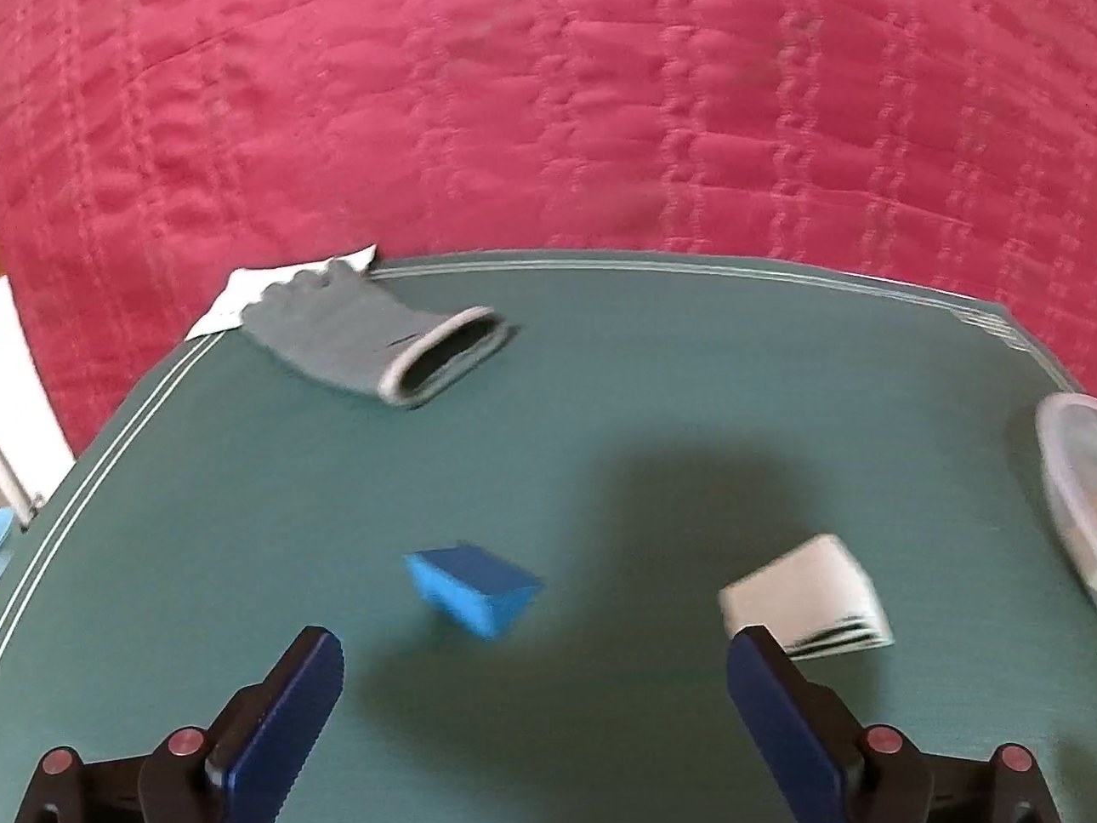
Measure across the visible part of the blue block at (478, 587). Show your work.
True size ~ 3.6 cm
Opposite edges: (421, 550), (519, 614)
Size in the image = sqrt((519 - 421)**2 + (614 - 550)**2) = 117 px
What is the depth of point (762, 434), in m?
0.227
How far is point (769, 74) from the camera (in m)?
0.291
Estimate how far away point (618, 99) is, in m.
0.321
